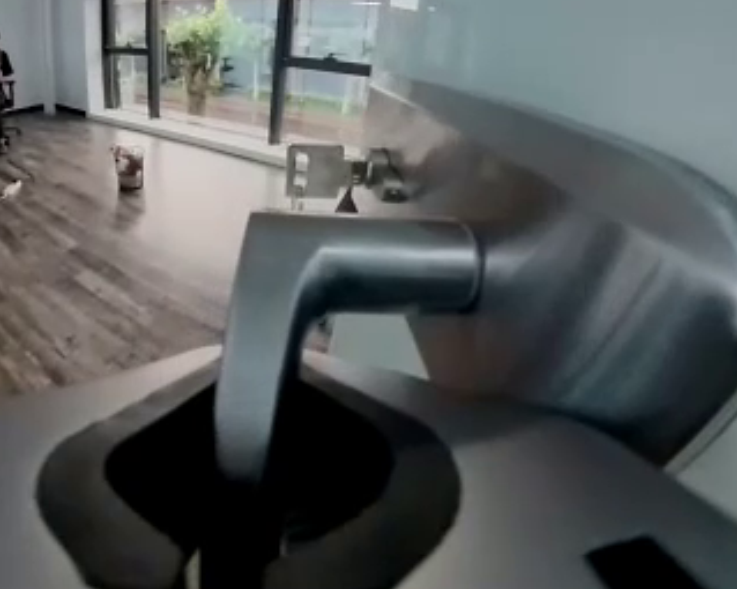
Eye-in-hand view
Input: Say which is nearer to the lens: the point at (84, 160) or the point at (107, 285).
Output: point at (107, 285)
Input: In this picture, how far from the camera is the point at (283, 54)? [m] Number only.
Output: 2.55
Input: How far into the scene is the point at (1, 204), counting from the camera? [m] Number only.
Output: 1.46
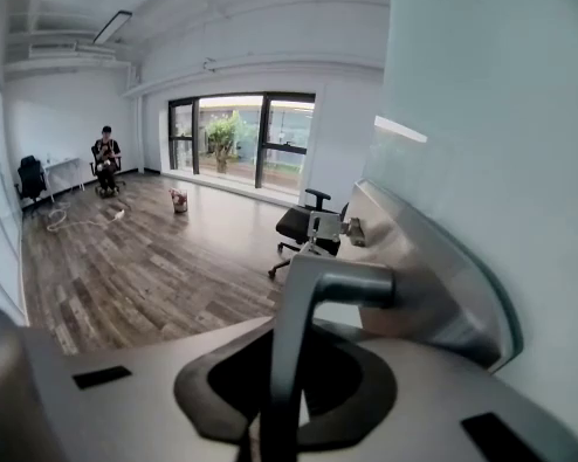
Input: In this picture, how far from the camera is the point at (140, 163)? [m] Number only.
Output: 3.81
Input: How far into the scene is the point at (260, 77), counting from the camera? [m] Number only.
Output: 2.33
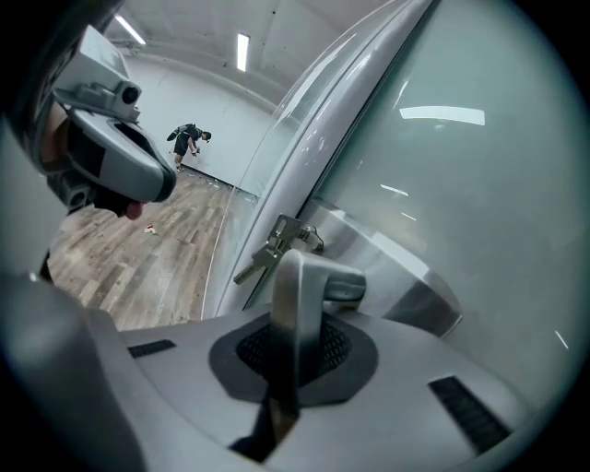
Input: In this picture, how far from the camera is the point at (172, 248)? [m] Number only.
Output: 1.15
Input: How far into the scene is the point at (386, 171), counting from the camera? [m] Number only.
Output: 0.11
